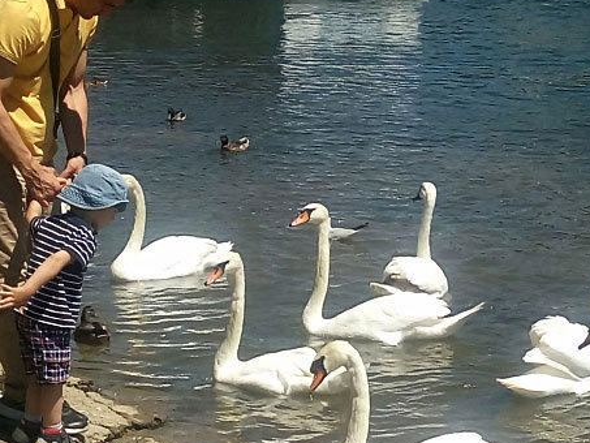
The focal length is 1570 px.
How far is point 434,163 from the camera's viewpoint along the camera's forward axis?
17136 millimetres

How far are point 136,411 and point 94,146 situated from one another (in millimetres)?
9672

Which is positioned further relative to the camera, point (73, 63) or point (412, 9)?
point (412, 9)

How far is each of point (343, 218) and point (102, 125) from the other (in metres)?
6.05

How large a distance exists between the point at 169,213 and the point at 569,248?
150 inches

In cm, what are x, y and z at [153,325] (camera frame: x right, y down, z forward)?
(-99, 72, 1093)

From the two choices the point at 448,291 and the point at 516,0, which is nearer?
the point at 448,291

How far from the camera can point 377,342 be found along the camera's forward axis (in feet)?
34.5

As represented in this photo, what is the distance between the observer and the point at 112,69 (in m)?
25.3

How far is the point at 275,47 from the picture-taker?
28.4 m

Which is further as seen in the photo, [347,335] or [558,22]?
[558,22]

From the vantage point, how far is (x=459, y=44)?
28.1 m

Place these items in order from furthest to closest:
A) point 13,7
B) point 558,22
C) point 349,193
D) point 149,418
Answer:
point 558,22, point 349,193, point 149,418, point 13,7

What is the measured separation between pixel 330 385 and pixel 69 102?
303 centimetres

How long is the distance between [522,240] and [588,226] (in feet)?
2.90

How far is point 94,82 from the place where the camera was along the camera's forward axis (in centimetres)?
2132

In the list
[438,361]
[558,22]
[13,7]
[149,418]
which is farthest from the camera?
[558,22]

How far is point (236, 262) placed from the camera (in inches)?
401

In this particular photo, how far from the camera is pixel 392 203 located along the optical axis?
49.5 feet

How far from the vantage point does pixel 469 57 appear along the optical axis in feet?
86.4

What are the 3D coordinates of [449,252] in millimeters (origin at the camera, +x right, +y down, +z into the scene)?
(1304, 258, 13187)

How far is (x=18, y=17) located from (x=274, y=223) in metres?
7.78

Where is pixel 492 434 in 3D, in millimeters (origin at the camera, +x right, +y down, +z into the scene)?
(1136, 1222, 8969)
